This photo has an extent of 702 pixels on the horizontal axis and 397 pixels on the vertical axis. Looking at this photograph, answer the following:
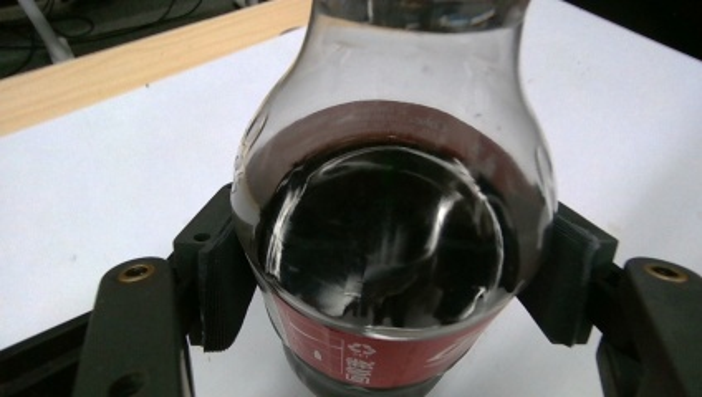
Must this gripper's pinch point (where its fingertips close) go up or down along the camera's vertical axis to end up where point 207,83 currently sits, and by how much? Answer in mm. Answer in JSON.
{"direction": "up", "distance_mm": 84}

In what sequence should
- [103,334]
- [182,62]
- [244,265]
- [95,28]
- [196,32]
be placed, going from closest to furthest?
[103,334] < [244,265] < [182,62] < [196,32] < [95,28]

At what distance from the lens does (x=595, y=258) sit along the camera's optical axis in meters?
0.08

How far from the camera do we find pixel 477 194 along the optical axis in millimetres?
69

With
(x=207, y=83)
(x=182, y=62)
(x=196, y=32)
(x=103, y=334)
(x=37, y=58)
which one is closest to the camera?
(x=103, y=334)

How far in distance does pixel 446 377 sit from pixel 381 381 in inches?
3.36

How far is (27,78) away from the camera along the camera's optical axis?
27.4 cm

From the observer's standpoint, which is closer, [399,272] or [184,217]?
[399,272]

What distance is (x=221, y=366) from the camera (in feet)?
0.49

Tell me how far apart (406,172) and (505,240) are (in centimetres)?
2.4

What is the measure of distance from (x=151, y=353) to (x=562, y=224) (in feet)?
0.29

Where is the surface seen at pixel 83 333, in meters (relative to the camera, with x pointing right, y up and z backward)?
(-0.050, -0.025, -0.066)

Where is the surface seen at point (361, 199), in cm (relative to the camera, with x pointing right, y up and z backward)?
(0.2, 0.0, -6.8)

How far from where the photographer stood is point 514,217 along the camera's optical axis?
0.07 meters

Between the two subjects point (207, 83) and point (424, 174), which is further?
point (207, 83)

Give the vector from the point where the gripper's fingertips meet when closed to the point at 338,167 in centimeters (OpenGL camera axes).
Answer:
(-1.2, 0.8, 4.2)

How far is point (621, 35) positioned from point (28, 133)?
1.566ft

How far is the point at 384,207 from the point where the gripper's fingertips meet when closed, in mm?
45

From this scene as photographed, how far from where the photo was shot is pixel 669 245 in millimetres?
198

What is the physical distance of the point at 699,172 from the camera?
0.23 m

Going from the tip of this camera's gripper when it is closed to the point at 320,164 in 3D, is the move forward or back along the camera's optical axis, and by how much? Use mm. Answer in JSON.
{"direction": "back", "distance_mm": 41}

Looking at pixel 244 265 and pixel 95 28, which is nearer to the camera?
pixel 244 265

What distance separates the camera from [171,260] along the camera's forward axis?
0.08m

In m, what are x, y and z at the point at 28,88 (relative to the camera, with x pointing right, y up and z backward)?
(-0.242, 0.083, -0.268)

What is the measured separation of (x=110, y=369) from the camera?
1.99 inches

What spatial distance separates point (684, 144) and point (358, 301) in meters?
0.30

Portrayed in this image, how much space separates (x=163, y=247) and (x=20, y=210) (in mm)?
79
